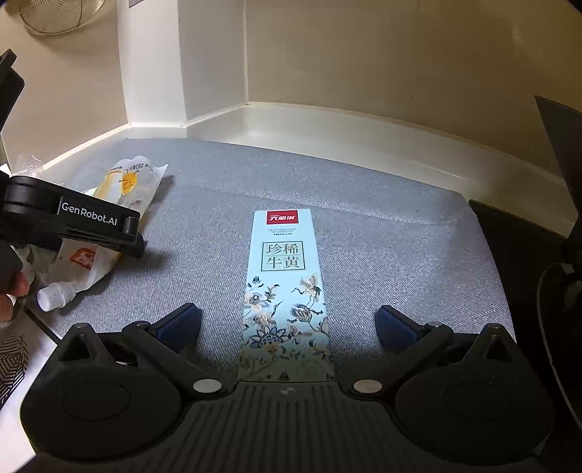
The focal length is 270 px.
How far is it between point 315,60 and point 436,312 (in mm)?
384

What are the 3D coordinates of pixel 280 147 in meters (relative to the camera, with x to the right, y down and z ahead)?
(-0.014, -0.160, 0.445)

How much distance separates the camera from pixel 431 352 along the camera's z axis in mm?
69

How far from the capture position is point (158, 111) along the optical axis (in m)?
0.346

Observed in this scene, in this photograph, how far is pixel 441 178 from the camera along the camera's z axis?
353 millimetres

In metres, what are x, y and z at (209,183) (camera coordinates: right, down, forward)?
(-0.085, -0.062, 0.278)

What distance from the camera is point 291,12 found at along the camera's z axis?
31.0 centimetres

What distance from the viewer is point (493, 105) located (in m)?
0.267

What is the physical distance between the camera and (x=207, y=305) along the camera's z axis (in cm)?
15.8

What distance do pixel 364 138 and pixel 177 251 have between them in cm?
31.7

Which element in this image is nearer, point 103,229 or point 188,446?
point 188,446

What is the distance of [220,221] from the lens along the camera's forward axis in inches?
9.03

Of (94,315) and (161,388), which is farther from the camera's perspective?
(94,315)

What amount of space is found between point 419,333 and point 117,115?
49.7 cm

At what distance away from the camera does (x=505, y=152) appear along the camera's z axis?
29.5cm

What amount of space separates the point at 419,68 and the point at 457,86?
5.9 centimetres

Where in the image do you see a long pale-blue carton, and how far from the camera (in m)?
[283, 277], 0.133 m

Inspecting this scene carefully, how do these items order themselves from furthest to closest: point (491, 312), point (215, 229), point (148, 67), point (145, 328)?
point (148, 67), point (215, 229), point (491, 312), point (145, 328)
